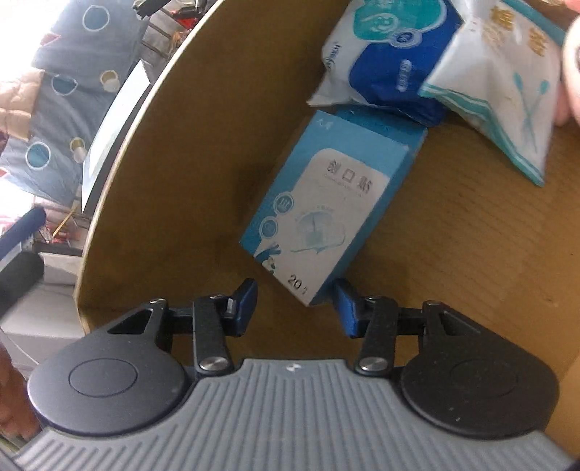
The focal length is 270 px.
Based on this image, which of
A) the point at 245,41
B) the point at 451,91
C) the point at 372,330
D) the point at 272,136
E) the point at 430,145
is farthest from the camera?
the point at 272,136

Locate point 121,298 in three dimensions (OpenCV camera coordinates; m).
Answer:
(-0.119, 0.054, 0.155)

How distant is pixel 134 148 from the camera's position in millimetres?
121

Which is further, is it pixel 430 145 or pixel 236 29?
pixel 430 145

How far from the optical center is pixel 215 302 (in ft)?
0.32

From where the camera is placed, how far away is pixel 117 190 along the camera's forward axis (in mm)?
125

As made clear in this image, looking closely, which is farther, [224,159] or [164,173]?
[224,159]

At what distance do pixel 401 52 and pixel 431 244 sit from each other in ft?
0.37

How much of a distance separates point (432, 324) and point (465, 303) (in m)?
0.08

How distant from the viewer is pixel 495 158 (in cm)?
12.9

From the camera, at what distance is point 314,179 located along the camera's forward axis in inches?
6.05

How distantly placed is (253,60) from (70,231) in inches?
91.44

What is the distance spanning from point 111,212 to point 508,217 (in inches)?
8.96

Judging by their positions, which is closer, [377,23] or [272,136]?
[377,23]

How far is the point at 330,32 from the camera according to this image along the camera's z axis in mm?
160

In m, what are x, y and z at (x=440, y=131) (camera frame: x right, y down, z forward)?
(0.094, -0.057, 0.149)

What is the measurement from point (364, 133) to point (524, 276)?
0.415 feet

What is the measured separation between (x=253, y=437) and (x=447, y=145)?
173 millimetres

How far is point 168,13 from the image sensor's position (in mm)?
1367

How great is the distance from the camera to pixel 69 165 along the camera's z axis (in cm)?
156.9

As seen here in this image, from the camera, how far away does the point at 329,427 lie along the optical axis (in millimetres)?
38

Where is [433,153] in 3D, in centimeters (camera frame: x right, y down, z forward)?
(8.7, -4.2, 15.1)

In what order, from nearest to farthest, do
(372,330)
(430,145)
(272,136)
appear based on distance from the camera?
1. (372,330)
2. (430,145)
3. (272,136)
